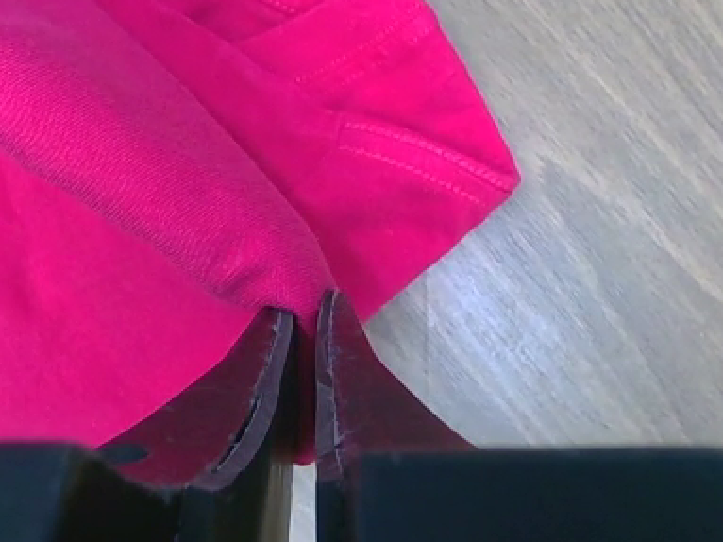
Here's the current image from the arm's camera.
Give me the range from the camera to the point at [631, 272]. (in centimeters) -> About 24.2 centimeters.
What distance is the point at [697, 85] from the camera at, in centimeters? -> That's 23.3 centimeters.
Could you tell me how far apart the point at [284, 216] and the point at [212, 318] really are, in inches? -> About 3.2 inches apart.
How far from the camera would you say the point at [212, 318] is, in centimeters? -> About 22.2 centimeters.
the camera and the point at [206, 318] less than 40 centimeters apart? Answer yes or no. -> yes
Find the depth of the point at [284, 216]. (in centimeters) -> 15.0 centimeters.
